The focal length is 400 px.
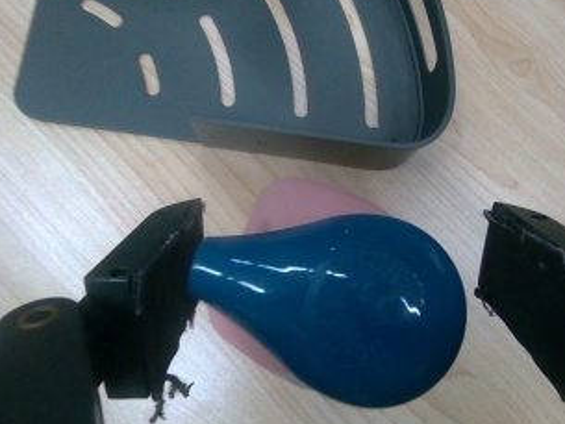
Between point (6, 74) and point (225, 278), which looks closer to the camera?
point (225, 278)

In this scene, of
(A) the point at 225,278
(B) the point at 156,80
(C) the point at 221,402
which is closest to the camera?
(A) the point at 225,278

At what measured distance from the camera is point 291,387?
206mm

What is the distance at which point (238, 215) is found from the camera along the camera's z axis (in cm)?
21.6

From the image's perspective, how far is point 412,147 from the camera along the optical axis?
18.4 cm

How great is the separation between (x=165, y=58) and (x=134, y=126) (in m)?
0.043

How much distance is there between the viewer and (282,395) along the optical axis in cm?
20.6

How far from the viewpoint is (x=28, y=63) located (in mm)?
222

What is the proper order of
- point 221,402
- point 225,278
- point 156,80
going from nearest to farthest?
point 225,278
point 221,402
point 156,80

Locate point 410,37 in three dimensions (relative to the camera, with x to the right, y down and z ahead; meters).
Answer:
(0.075, -0.102, 0.230)

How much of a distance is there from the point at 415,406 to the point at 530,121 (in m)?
0.176

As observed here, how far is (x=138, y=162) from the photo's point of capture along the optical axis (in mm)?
218

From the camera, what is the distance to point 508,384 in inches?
8.36

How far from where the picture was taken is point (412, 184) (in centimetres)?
22.2

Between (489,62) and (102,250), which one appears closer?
(102,250)

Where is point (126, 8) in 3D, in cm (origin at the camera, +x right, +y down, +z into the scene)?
(-8.7, -11.5, 22.9)

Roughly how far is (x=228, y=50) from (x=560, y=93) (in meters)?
0.200

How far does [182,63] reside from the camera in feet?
0.744

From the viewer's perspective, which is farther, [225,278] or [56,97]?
[56,97]

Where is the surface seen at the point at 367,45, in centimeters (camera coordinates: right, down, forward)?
(5.0, -9.8, 23.3)

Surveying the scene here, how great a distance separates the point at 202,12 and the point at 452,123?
6.21 inches

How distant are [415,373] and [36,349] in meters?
0.063
